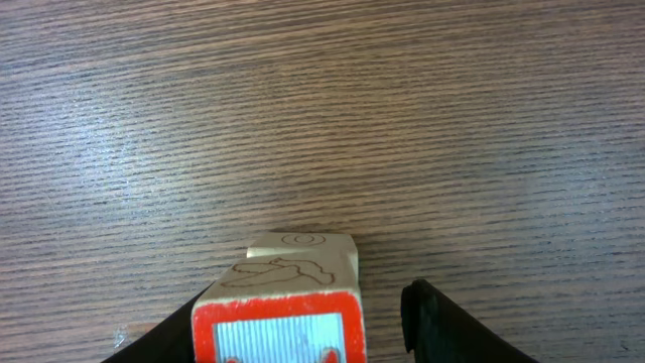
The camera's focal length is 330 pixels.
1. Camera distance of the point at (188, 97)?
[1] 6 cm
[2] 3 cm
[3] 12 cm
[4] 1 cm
3
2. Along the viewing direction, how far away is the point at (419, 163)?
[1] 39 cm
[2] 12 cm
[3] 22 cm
2
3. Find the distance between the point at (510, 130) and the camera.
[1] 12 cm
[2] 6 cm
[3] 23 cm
1
